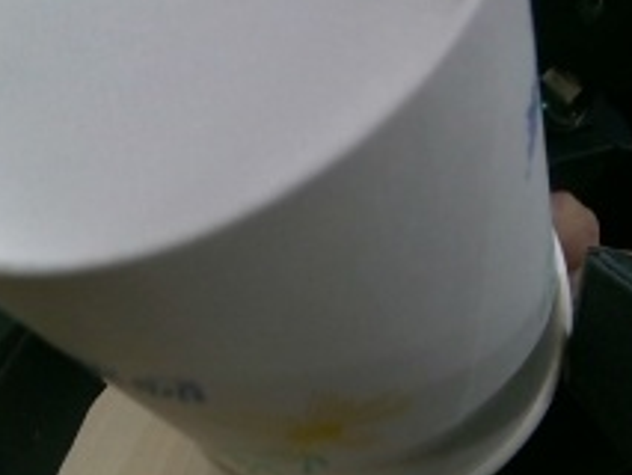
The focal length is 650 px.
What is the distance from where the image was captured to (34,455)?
0.071 m

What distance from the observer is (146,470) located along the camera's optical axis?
21.8 cm

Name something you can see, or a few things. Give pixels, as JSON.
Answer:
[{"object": "cup", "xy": [238, 188]}]

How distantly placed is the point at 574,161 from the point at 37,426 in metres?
0.140

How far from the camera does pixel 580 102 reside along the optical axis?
6.85 inches

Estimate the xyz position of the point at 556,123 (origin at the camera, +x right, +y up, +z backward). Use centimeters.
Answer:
(6.2, 2.9, -17.1)

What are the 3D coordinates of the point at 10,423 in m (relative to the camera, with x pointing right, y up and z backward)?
(-0.033, -0.020, -0.066)

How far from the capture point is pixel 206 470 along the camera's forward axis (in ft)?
0.763

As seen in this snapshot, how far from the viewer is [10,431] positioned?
0.066 metres

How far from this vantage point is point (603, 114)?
184 mm

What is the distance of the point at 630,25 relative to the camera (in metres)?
0.156

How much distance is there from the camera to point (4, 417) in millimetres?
65
